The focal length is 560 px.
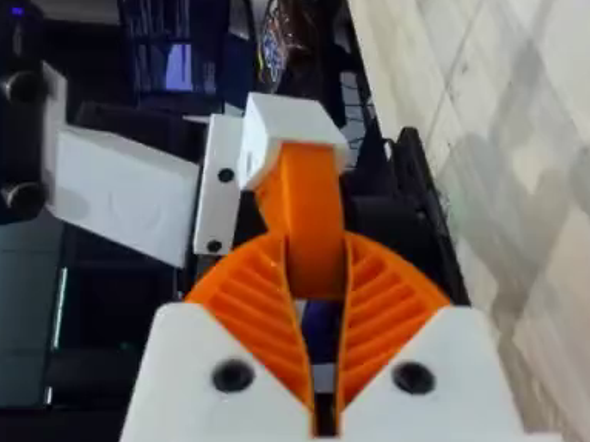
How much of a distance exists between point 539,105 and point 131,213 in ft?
0.78

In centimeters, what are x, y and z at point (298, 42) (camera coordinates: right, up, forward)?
(0.5, 27.4, 86.5)

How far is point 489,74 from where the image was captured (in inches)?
14.89

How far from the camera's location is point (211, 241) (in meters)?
0.29

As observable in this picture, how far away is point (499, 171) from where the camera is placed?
1.184ft

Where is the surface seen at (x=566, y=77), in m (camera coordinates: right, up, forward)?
(0.145, 0.077, 0.300)

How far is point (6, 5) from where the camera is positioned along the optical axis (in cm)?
25.9

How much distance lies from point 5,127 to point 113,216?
0.07 metres

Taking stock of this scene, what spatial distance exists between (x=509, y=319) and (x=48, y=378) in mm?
3505

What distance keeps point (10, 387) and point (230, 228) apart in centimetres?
358.0

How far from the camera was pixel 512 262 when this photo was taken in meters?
0.34

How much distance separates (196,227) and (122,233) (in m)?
0.05

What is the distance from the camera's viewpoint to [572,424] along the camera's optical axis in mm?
286

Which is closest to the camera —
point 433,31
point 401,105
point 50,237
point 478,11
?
point 478,11

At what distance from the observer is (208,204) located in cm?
27.8

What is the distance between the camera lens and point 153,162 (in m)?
0.29

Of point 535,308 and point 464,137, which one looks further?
point 464,137

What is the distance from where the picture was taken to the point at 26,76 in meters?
0.27

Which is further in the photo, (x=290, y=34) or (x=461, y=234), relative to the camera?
(x=290, y=34)

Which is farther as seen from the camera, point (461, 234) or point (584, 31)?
point (461, 234)

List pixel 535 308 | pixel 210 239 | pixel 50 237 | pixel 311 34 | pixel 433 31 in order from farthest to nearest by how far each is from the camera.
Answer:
pixel 50 237 > pixel 311 34 > pixel 433 31 > pixel 535 308 > pixel 210 239

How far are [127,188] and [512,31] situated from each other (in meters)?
0.25

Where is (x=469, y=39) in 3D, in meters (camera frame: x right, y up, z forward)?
(0.127, 0.133, 0.410)
